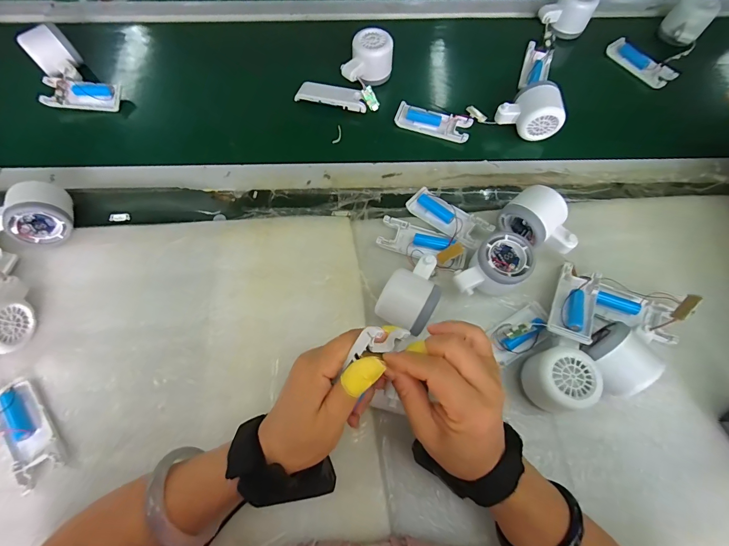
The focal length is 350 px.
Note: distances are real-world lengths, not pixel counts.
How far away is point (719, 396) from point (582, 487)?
0.174m

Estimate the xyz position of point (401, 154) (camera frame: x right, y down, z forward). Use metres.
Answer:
(0.052, -0.165, 0.489)

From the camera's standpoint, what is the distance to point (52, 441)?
338 mm

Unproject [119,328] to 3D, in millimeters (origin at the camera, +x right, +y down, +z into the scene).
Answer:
(-267, 61, 384)

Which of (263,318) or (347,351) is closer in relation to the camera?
(347,351)

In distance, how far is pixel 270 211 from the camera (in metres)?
0.444

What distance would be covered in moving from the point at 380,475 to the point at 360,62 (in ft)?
1.720

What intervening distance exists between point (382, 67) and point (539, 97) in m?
0.222

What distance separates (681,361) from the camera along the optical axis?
14.30 inches

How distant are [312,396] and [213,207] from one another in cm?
29.9

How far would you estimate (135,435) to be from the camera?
0.343 metres

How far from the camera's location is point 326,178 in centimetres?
46.7

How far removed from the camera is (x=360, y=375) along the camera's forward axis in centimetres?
24.8

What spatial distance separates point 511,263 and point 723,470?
0.282 m

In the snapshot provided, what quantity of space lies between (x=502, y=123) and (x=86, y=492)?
62.6cm

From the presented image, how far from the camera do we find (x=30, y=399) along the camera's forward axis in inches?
13.67

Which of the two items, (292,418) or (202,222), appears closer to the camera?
(292,418)

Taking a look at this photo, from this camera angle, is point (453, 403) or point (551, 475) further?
point (551, 475)

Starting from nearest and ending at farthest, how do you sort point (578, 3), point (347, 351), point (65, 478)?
1. point (347, 351)
2. point (65, 478)
3. point (578, 3)

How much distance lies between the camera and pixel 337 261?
0.408 m

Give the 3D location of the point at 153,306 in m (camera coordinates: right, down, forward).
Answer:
(-0.235, 0.038, 0.392)

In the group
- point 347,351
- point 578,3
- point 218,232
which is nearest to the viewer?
point 347,351

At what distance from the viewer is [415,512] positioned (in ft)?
1.069
